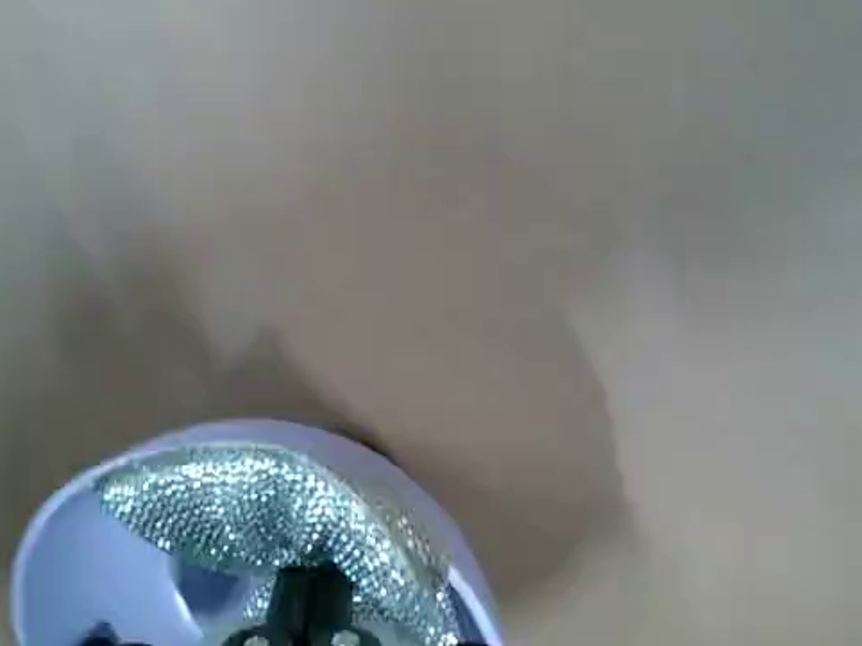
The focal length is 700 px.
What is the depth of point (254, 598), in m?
0.169
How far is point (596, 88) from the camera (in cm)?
16.0
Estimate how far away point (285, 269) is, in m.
0.196
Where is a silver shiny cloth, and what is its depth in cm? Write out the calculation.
Pixel: (247, 510)
Edges: (127, 462), (460, 632)
Apparent span = sqrt((460 - 127)**2 + (632 - 462)**2) = 374 px
True span ~ 8.6 cm
Depth = focal length * true span / apparent span = 700 * 8.6 / 374 = 16.1 cm
